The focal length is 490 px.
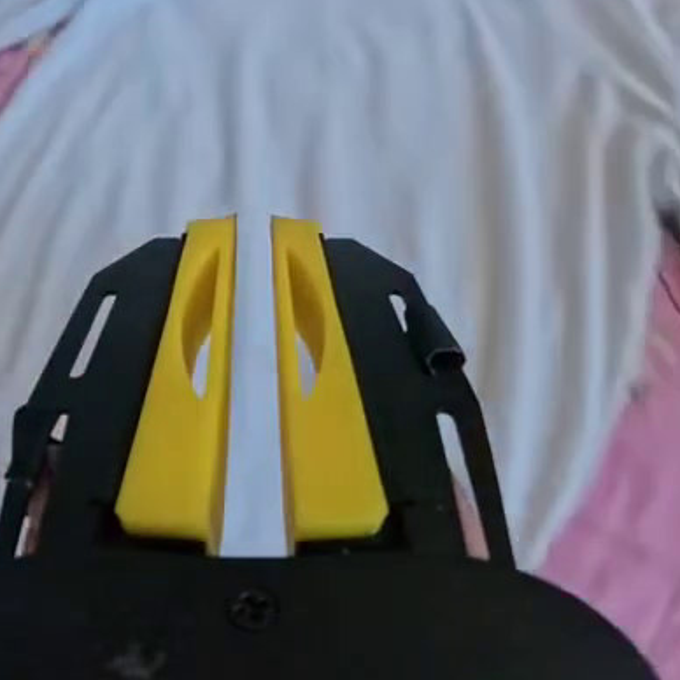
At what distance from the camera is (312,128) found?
29.2cm

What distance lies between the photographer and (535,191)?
27.4cm

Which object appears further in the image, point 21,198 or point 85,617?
point 21,198

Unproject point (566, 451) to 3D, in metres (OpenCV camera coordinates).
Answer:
(0.118, 0.061, 0.249)

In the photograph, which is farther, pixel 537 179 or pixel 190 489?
pixel 537 179

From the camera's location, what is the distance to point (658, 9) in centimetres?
27.9

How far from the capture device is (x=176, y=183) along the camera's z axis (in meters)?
0.289

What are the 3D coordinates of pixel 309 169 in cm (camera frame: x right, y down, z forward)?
(-1.7, -10.3, 28.8)

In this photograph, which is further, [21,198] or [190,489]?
[21,198]

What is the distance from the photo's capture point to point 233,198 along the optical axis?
286 mm

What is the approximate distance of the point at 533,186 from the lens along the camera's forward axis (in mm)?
275

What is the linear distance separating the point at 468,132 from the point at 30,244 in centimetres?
29.9

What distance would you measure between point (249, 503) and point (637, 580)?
0.700ft

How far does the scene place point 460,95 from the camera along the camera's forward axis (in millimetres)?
289

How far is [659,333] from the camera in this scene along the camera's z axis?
0.829 feet

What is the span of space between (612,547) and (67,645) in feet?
0.890

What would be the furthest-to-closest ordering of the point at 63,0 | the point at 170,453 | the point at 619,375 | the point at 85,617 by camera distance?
the point at 63,0 > the point at 619,375 > the point at 170,453 > the point at 85,617

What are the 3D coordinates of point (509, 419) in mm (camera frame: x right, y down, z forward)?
(88, 43, 255)

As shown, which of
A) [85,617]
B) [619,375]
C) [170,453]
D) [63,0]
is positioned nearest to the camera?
[85,617]

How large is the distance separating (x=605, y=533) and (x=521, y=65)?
0.933 ft

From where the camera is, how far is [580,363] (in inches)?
10.06

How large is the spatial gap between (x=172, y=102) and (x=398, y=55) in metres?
0.161

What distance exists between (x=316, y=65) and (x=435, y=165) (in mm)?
109
